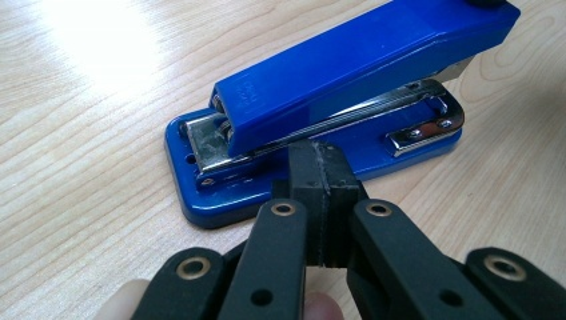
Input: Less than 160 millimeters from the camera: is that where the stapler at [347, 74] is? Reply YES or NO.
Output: YES.
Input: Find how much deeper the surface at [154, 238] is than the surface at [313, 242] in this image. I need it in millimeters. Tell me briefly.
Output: It's 36 millimeters deeper.
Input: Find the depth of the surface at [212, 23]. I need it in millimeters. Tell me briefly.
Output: Depth: 175 millimeters.
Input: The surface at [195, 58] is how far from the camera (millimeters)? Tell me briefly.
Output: Looks like 156 millimeters.
